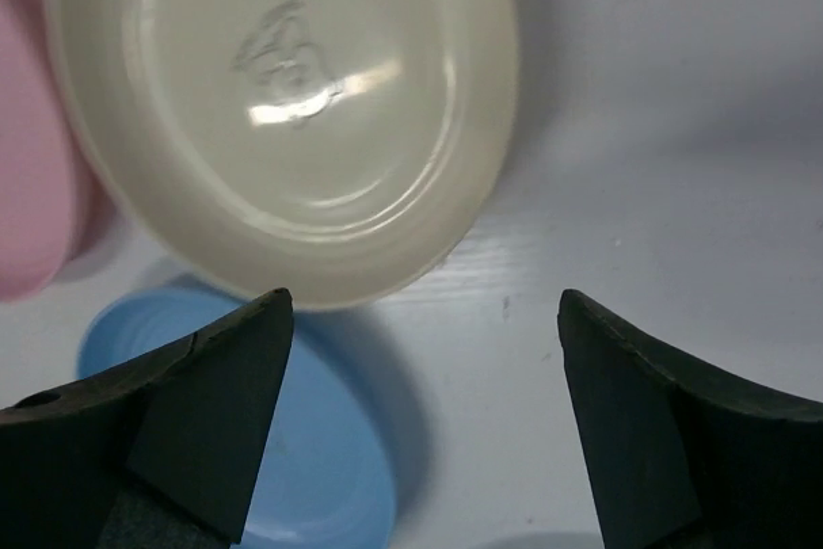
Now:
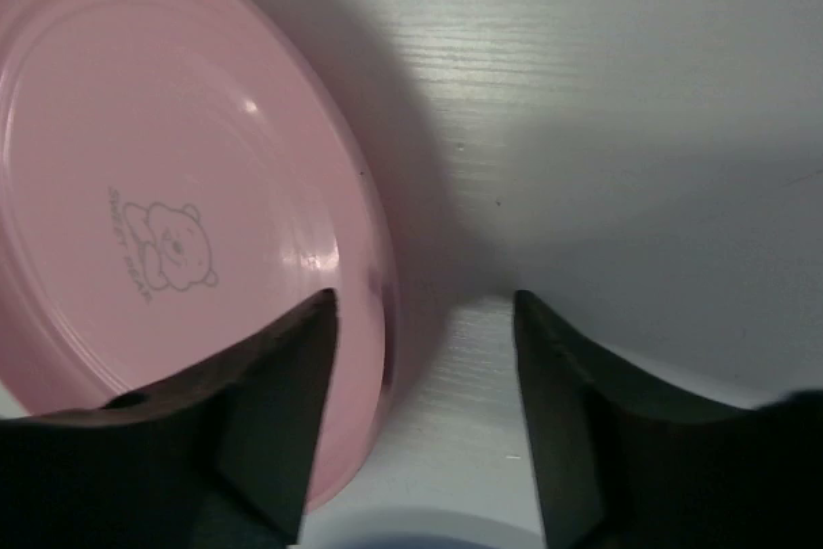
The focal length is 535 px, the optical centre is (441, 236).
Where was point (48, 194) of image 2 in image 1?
out of view
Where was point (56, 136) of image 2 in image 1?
out of view
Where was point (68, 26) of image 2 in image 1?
out of view
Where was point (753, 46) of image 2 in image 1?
out of view
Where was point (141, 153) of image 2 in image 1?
out of view
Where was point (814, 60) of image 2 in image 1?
out of view
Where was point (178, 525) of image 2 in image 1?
on the gripper
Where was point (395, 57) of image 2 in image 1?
out of view
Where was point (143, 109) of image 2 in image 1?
out of view
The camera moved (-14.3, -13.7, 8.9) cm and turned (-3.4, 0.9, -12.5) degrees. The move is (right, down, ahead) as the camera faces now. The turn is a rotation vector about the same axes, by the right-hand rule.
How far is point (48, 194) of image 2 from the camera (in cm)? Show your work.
Same point in image 1: out of view, so can't triangulate
Depth: about 20.0 cm
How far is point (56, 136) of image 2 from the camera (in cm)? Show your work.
Same point in image 1: out of view, so can't triangulate
Depth: about 18.8 cm
